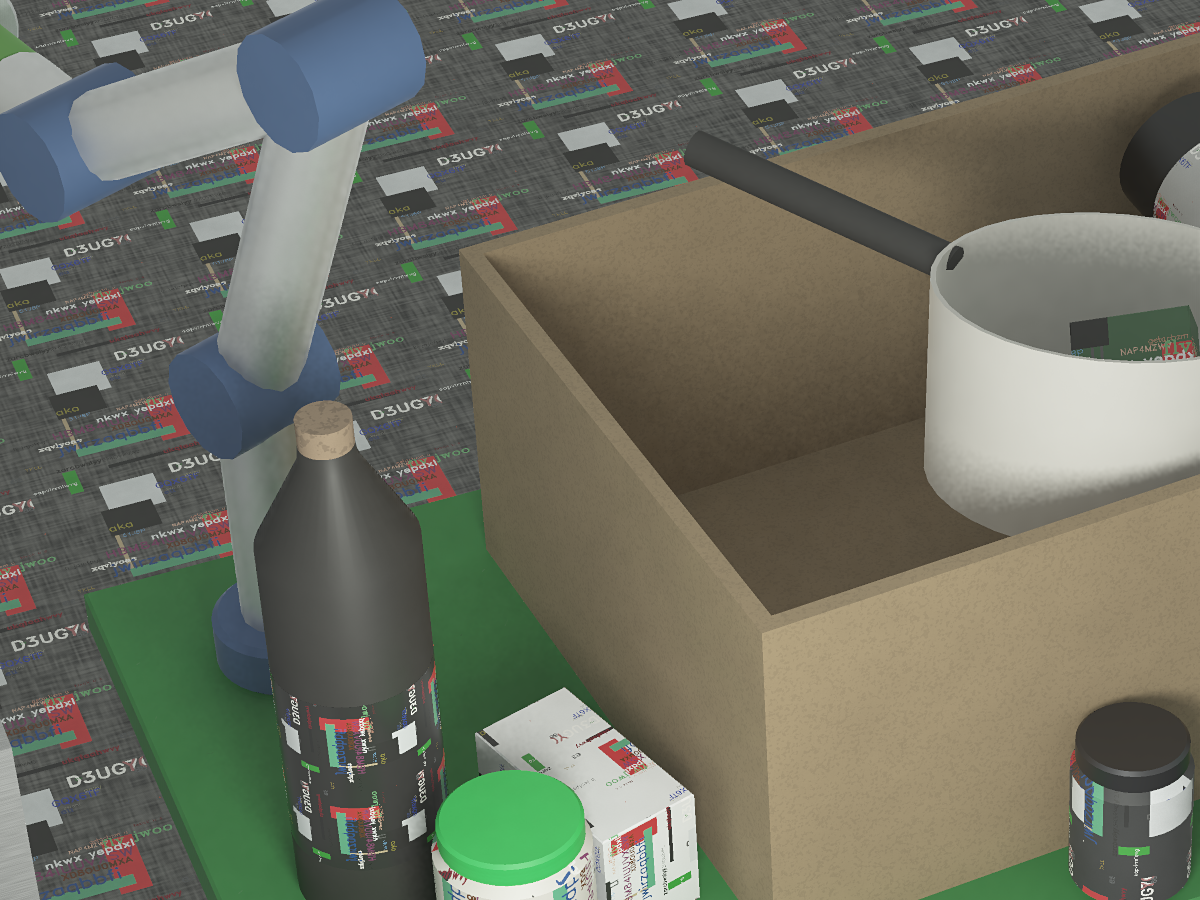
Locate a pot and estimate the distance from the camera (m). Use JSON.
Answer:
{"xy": [1009, 397], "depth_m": 2.179}

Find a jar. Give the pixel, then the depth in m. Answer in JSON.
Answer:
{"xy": [513, 841], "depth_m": 2.116}

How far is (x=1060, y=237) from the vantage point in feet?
7.627

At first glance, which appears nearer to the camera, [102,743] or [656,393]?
[656,393]

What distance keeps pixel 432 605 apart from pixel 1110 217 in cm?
47.1

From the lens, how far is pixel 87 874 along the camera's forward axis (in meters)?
3.673

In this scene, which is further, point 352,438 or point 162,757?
point 162,757

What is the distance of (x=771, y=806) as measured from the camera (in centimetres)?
213.7

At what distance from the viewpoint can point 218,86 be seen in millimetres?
2125

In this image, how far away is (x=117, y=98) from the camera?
2195mm

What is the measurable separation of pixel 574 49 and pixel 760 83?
236mm

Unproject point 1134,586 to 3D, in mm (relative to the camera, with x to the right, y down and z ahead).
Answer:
(283, 72, 2163)

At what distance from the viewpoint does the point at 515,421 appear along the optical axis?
2.360 metres

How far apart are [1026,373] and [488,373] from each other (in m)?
0.363

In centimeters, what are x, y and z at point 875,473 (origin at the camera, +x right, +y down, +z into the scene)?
(17.1, 1.5, 253.1)

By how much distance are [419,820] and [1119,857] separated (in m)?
0.376

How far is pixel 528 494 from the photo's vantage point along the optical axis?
237.9 cm

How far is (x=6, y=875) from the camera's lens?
74.59 inches
